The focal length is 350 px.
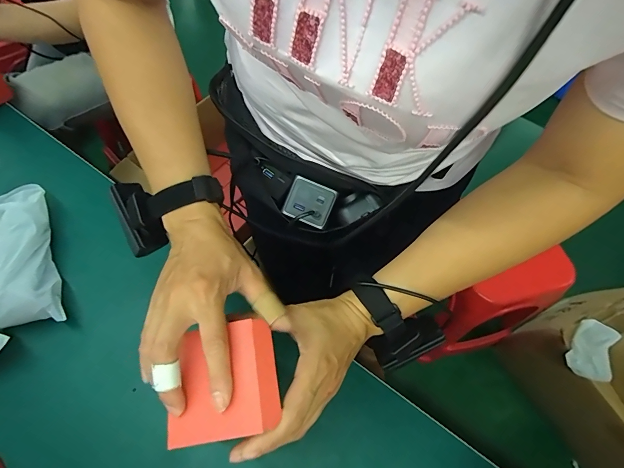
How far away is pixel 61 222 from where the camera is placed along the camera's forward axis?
0.521m

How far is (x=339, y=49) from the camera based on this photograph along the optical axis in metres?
0.191

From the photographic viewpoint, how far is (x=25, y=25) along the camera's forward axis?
61.8 cm

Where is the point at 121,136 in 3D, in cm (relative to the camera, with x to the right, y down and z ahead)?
(-80.1, -40.9, 144.2)

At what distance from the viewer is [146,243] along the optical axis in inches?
12.82

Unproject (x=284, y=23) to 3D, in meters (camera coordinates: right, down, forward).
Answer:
(-0.015, -0.112, 0.188)

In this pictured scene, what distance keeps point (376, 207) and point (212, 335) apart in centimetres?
20.9

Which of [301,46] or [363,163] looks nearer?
[301,46]

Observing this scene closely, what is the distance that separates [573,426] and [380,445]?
935mm

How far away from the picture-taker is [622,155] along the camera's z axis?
263mm

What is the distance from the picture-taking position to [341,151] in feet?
1.130

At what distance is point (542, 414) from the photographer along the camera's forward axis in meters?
1.107

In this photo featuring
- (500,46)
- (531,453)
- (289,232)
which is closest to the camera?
(500,46)

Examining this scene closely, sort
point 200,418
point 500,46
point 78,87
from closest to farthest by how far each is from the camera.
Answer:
point 500,46, point 200,418, point 78,87

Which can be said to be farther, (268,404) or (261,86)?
(261,86)

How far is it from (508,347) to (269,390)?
109.8 centimetres

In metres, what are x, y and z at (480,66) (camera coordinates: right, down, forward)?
(0.078, -0.078, 0.169)

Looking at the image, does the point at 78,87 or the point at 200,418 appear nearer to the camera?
the point at 200,418

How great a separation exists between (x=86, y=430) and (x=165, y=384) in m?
0.288

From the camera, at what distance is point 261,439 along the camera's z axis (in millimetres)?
251

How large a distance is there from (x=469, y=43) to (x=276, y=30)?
0.099 metres

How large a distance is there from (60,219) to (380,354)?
0.501 meters

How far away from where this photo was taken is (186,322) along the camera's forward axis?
0.262 m
